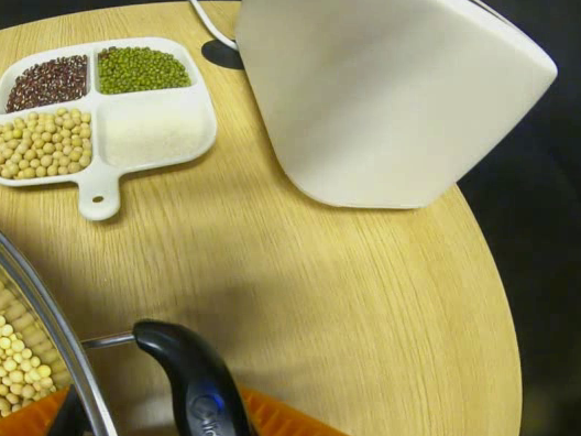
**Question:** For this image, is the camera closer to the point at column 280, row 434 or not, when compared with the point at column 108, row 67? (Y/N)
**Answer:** Y

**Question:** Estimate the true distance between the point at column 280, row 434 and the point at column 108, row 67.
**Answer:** 11 inches

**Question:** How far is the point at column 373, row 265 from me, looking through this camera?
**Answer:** 8 inches

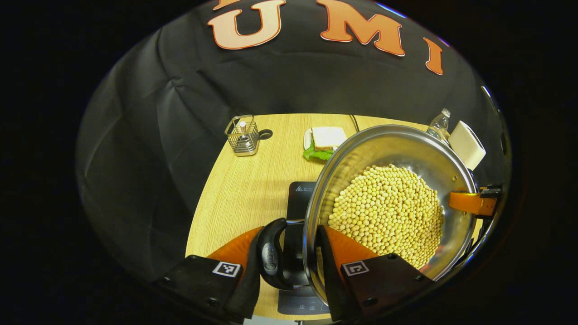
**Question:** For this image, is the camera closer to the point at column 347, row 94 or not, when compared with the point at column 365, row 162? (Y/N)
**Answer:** N

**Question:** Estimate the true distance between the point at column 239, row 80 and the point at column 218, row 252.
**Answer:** 24 inches

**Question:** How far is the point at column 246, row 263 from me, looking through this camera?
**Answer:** 3 inches

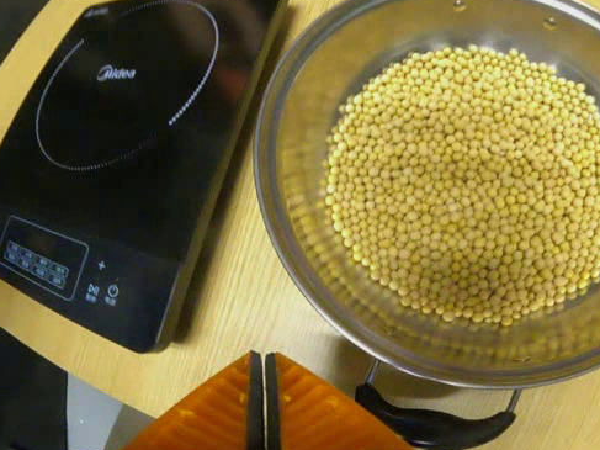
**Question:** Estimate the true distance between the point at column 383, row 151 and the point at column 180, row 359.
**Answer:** 8 inches

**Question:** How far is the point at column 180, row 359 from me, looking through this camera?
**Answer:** 10 inches

